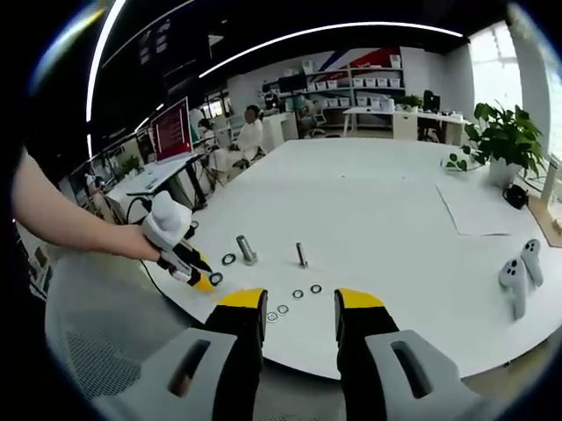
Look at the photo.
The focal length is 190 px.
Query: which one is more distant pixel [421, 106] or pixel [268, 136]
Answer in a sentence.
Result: Pixel [268, 136] is deeper.
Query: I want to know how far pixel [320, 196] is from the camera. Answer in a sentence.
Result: It's roughly 551 millimeters from the lens.
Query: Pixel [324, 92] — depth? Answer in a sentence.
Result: That's 4770 millimeters.
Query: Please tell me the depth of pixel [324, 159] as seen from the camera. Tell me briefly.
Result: Around 825 millimeters.
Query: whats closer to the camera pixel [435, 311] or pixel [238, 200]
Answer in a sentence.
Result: Pixel [435, 311] is closer.
